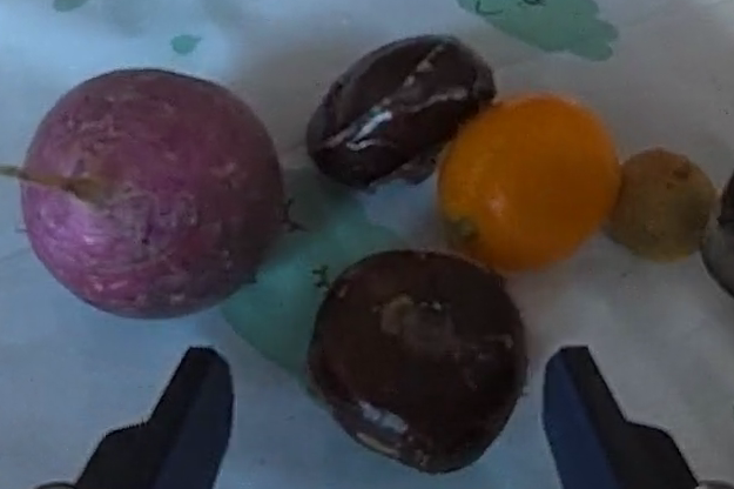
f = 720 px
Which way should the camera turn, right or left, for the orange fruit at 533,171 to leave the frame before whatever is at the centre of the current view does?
Left

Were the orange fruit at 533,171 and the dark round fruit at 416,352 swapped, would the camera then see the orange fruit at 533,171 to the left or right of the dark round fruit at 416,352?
Left

